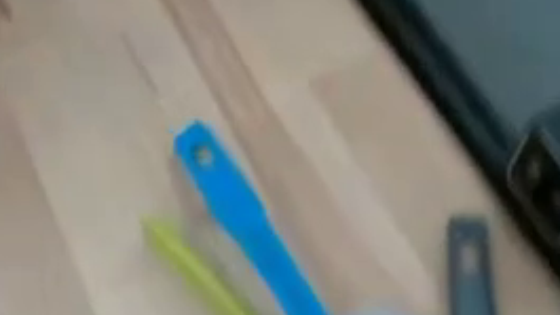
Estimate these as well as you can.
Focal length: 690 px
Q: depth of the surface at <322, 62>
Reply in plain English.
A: It's about 37.4 cm away.
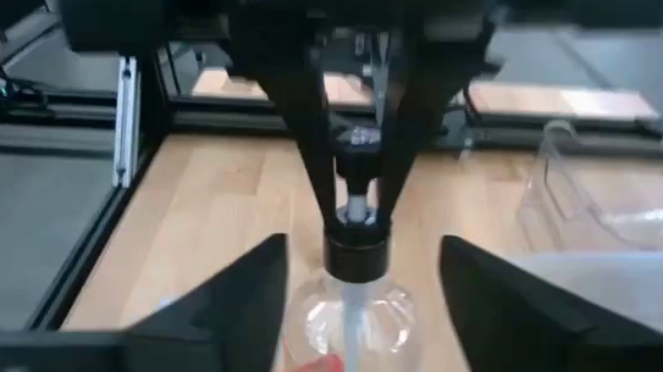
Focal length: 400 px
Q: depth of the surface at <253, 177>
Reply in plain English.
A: It's about 48.0 cm away.
